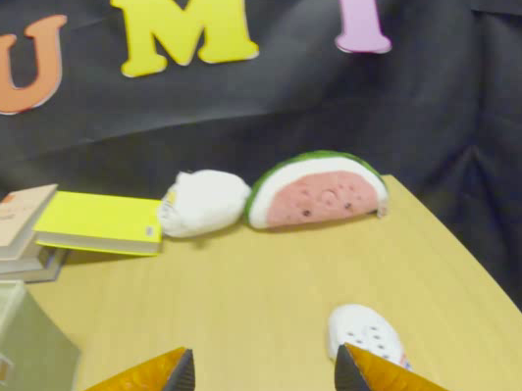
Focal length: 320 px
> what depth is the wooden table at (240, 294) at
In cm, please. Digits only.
49.6
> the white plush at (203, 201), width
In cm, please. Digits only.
17.9
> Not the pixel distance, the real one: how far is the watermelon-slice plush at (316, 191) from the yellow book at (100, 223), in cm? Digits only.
43.2
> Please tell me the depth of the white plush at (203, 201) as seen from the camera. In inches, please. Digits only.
23.4
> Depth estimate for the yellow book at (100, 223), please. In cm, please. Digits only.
56.1
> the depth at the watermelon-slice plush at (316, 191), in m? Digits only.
0.611
